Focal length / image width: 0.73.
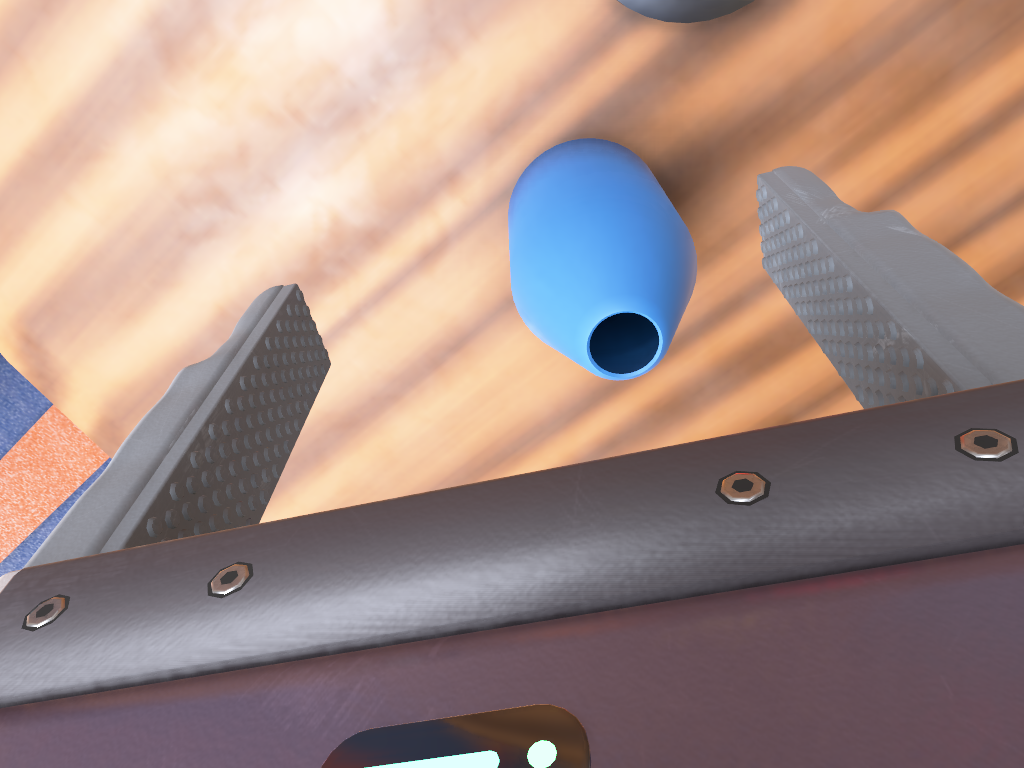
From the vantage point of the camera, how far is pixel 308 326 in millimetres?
185

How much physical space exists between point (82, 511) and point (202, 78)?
0.279 metres

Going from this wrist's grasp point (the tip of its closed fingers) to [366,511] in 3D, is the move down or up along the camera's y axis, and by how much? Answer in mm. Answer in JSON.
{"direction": "down", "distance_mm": 40}

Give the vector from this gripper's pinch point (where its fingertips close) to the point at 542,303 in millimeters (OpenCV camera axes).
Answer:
(7, -4, 98)

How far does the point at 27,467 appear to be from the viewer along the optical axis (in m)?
1.375

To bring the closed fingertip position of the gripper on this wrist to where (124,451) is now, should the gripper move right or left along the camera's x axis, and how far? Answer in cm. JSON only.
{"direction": "left", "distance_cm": 7.0}

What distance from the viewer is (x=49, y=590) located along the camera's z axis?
8.1 centimetres

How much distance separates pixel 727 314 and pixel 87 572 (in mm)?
361

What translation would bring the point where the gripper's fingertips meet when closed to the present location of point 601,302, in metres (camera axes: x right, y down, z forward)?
(0.026, -0.001, 0.070)

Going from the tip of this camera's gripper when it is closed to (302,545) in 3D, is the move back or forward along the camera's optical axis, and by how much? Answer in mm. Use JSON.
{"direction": "back", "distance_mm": 107}

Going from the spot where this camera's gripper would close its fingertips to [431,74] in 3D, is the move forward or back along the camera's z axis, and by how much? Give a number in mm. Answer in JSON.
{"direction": "forward", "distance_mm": 152}

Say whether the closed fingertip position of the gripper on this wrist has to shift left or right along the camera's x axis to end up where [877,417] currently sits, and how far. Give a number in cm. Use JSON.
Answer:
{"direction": "right", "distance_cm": 3.1}

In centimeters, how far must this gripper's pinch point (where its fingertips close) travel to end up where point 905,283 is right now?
9.1

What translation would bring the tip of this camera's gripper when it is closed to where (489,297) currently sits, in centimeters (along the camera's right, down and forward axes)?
(-1.6, -1.9, 20.9)

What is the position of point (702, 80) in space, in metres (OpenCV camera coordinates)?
(0.086, -0.137, 0.339)

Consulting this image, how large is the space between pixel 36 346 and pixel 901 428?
447 mm

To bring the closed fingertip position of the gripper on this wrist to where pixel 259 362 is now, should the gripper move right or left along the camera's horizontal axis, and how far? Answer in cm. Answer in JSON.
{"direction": "left", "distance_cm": 5.6}

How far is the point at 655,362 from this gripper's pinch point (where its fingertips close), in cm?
9.2

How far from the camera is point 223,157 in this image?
353 mm

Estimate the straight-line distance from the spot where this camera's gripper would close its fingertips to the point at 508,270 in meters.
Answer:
0.204
